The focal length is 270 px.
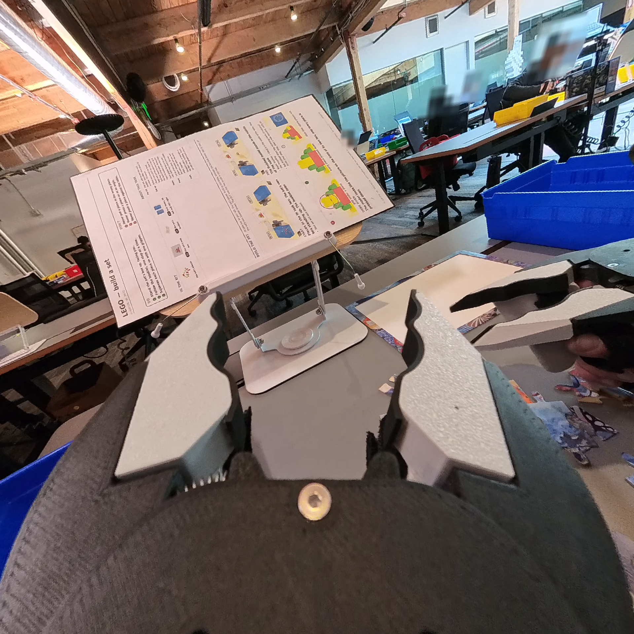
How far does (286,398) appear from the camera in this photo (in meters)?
0.39

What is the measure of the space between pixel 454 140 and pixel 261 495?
9.996ft

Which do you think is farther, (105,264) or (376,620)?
(105,264)

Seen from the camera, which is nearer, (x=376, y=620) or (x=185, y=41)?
(x=376, y=620)

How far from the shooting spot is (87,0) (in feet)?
10.47

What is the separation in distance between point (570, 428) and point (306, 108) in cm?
59.5

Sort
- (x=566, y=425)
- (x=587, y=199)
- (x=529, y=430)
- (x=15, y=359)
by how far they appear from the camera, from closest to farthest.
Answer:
(x=529, y=430) → (x=566, y=425) → (x=587, y=199) → (x=15, y=359)

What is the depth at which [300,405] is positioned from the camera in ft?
1.22

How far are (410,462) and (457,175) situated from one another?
3.29m

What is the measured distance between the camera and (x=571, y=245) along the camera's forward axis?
1.522 feet

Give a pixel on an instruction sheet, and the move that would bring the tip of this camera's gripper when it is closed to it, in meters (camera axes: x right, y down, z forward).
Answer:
[226,205], offset (-0.140, -0.157, 0.261)

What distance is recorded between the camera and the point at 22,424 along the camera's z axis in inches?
70.29

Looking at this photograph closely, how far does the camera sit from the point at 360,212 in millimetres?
418

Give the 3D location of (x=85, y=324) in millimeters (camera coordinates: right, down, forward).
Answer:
(-1327, 45, 1526)

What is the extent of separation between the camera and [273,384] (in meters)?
0.42

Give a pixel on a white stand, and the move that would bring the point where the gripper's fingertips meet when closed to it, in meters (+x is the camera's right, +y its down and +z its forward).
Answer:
(301, 346), offset (-0.027, 0.068, 0.319)

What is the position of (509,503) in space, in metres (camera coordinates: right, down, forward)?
(0.038, 0.037, 0.052)

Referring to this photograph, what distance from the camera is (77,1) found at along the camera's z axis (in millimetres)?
2905

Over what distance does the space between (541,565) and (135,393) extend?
9.6 centimetres
